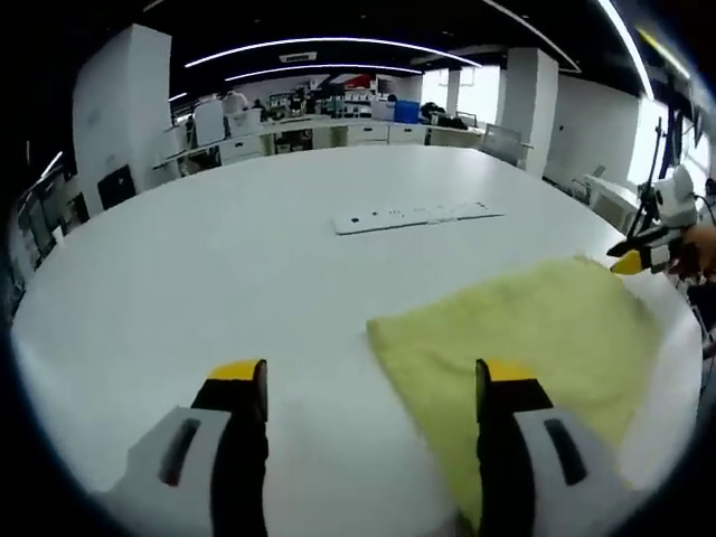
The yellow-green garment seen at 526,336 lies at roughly sixteen centimetres from the camera.
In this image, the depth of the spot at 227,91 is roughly three hundred seventy-eight centimetres.
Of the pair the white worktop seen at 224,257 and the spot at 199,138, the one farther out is the spot at 199,138.
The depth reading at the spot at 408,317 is nineteen centimetres.
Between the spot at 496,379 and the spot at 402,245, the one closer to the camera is the spot at 496,379.
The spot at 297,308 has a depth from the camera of twenty centimetres.
